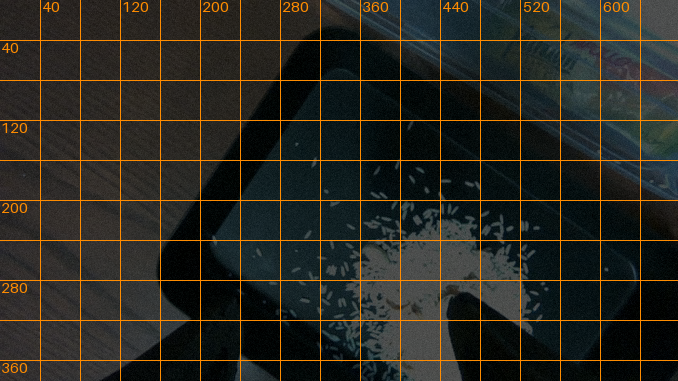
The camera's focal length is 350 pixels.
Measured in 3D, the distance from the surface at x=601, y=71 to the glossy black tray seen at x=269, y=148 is 206 millimeters.
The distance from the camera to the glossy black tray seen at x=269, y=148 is 230 millimeters.
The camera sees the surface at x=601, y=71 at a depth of 198 millimeters.
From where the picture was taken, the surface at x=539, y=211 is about 224 millimeters away.
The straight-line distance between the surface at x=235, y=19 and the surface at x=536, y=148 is 221 millimeters.
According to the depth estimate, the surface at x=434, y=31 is 215 millimeters from the camera.
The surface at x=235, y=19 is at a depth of 235 millimeters.
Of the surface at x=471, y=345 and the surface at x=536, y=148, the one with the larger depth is the surface at x=536, y=148.
